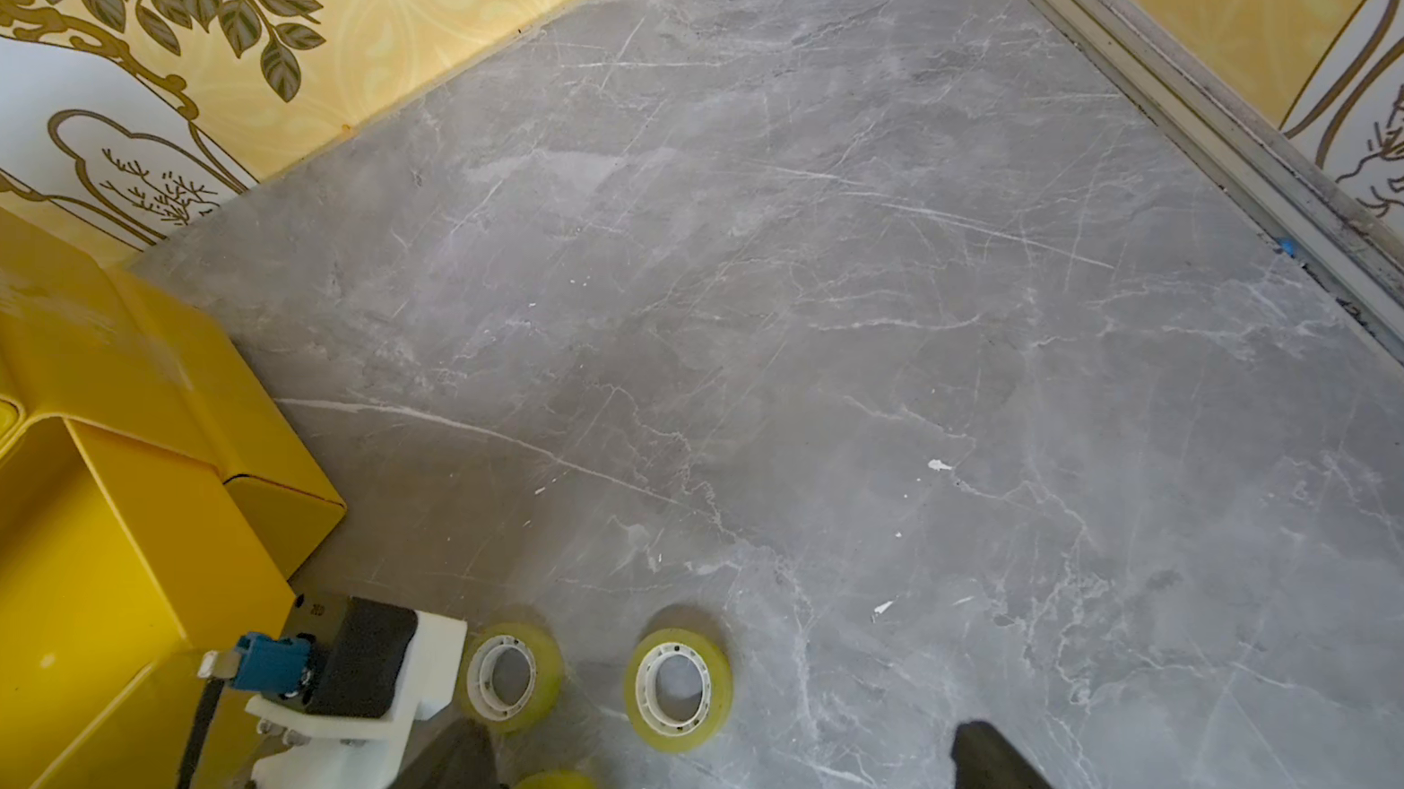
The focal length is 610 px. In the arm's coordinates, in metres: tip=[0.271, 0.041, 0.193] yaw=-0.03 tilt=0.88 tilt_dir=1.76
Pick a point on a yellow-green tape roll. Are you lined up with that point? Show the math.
Yellow-green tape roll: pixel (669, 731)
Spot straight below the gripper: (819, 704)
Error right in the image ≈ -0.064 m
Error up in the image ≈ -0.011 m
Image right, in the arm's axes = (cos(yaw), sin(yaw)) = (cos(-0.03), sin(-0.03)) = (1.000, -0.030)
Image up, in the arm's axes = (-sin(yaw), cos(yaw)) = (0.030, 1.000)
Move = error right * image right + error up * image up = -0.064 * (1.000, -0.030) + (-0.011) * (0.030, 1.000) = (-0.064, -0.009) m
New position = tip + move = (0.271, 0.041) + (-0.064, -0.009) = (0.207, 0.032) m
Length of the move = sqrt((-0.064)^2 + (-0.009)^2) = 0.065 m
Lined up (within 0.02 m)? 0.065 >= 0.02, so no
